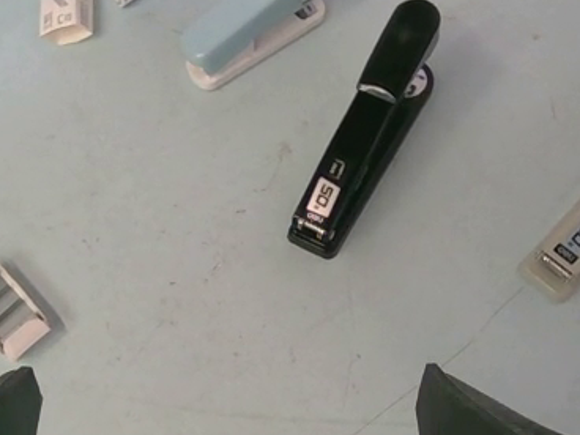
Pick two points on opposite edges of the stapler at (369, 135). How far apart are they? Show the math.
Actual size ≈ 15.2 cm
Edge pixels: (312, 251), (434, 7)
Size in the image = √((434 - 312)² + (251 - 7)²) = 273 px
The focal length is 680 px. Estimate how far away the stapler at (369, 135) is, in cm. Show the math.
Distance = focal length × actual size / size in the image = 680 × 15.2 / 273 = 37.9 cm
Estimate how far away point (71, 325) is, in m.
0.413
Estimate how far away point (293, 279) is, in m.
0.411
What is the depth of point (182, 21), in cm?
48.3
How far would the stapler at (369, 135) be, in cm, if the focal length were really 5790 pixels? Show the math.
Distance = focal length × actual size / size in the image = 5790 × 15.2 / 273 = 322.4 cm
